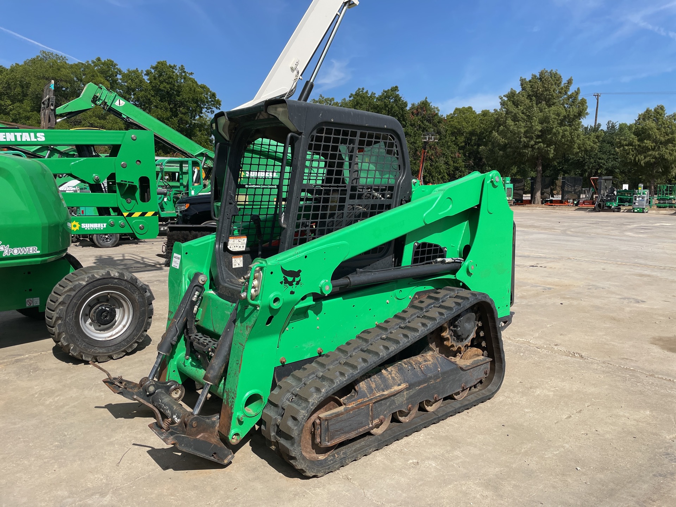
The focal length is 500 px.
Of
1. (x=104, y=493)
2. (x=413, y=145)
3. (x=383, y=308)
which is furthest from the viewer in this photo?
(x=413, y=145)

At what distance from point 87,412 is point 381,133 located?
3234 millimetres

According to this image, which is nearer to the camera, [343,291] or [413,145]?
[343,291]

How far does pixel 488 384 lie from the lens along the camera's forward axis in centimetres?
432

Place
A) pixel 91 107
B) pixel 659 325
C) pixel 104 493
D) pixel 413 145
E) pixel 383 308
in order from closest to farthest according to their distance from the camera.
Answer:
1. pixel 104 493
2. pixel 383 308
3. pixel 659 325
4. pixel 91 107
5. pixel 413 145

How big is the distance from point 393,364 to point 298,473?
1002 millimetres

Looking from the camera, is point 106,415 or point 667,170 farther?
point 667,170

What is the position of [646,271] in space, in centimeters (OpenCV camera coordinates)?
(623, 36, 1017)

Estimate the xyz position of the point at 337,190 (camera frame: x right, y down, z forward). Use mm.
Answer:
(-6, -451, 3619)

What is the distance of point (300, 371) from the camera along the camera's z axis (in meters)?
3.24

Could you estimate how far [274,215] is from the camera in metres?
4.10

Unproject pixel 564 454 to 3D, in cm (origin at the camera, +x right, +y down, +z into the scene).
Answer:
(155, 138, 345)

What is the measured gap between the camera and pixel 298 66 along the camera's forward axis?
21.8 feet

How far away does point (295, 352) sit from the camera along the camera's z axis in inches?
131

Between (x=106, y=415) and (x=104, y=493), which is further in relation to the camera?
(x=106, y=415)

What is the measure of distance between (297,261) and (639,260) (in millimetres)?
11137

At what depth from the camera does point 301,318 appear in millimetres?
3332

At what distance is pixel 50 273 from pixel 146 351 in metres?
1.43

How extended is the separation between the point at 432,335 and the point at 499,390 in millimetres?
1044

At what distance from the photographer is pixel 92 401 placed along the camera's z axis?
4.31 metres

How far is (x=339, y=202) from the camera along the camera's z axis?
11.9 ft

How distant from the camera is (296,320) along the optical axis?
10.8 ft

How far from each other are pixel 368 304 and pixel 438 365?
72 cm
